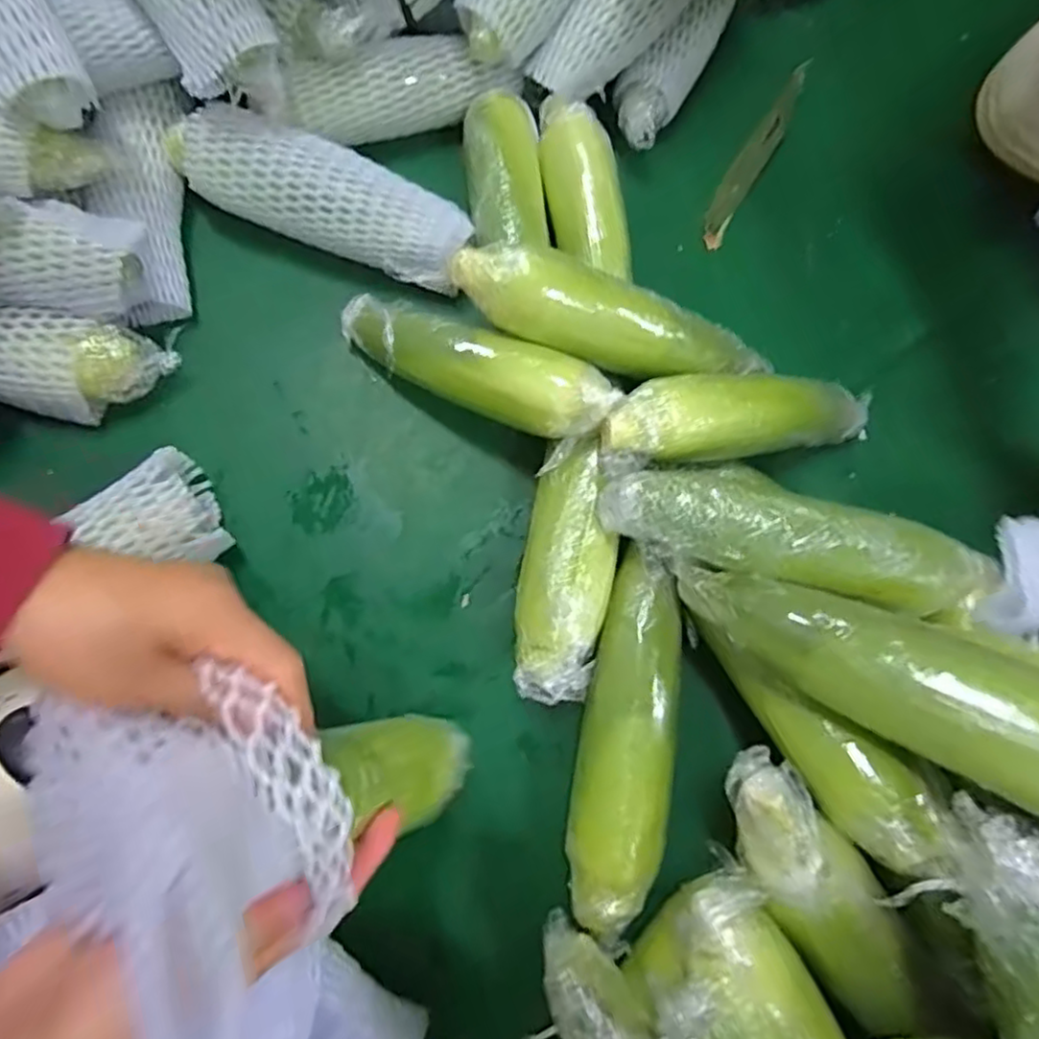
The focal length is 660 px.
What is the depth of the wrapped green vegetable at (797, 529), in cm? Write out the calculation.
Edges: (601, 486), (999, 579)
Physical size: about 23.3 cm
Size in the image = sqrt((999 - 601)^2 + (579 - 486)^2) = 409 px
Depth = focal length * physical size / size in the image = 660 * 23.3 / 409 = 37.6 cm
